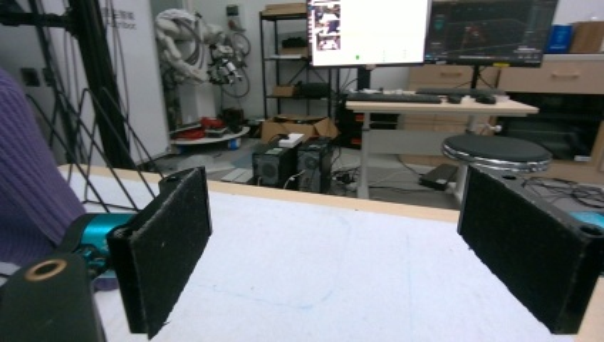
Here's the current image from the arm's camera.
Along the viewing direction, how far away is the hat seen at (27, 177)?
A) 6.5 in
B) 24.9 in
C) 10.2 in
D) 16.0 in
C) 10.2 in

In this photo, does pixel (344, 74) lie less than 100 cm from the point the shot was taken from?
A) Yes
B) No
B) No

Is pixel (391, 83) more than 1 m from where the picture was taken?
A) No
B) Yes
B) Yes

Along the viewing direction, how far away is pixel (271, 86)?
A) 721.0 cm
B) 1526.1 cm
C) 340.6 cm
C) 340.6 cm

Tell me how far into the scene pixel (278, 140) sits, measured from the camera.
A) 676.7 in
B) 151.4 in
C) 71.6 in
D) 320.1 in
C) 71.6 in

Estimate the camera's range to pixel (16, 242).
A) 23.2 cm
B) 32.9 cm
B) 32.9 cm

